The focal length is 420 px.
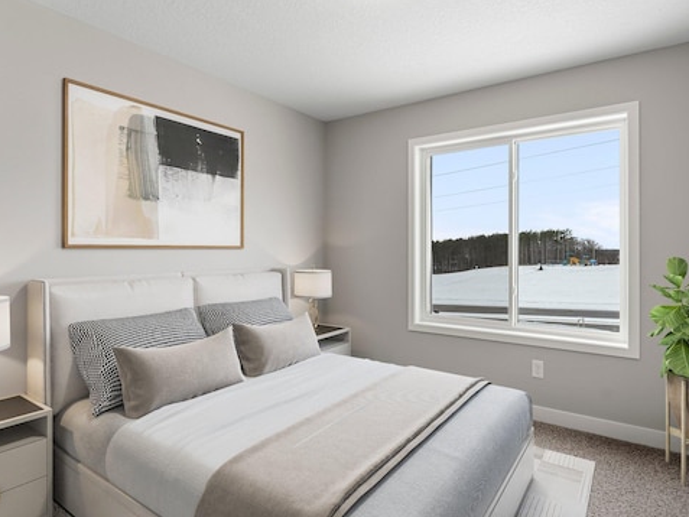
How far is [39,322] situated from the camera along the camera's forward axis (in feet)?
7.26

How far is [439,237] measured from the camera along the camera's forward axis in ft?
12.3

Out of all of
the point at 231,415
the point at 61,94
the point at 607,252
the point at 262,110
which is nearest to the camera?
the point at 231,415

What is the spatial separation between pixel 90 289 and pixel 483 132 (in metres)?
2.94

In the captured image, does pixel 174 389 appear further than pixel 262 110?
No

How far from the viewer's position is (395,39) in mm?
2585

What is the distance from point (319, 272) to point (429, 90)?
178 centimetres

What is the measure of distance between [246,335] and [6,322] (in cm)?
115

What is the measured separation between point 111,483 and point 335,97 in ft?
10.0

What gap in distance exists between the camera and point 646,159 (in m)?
2.65

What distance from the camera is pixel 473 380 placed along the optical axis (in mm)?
2330

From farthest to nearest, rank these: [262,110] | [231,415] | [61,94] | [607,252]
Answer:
[262,110], [607,252], [61,94], [231,415]

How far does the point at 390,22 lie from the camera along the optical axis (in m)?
2.38

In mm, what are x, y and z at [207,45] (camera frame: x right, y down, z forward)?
(-879, -1381, 2725)

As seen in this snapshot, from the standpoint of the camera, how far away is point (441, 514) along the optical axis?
4.32 feet

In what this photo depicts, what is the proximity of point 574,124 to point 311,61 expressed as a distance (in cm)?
196

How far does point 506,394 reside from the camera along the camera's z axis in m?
2.18

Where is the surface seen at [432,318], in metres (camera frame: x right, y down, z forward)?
(0.80, 0.54, 3.76)

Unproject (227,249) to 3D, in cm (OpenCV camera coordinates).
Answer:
(-91, -8, 334)

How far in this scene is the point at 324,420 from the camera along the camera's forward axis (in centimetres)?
186

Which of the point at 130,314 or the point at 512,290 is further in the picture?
the point at 512,290

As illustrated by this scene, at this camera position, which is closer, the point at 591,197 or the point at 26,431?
the point at 26,431

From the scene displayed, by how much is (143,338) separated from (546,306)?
111 inches
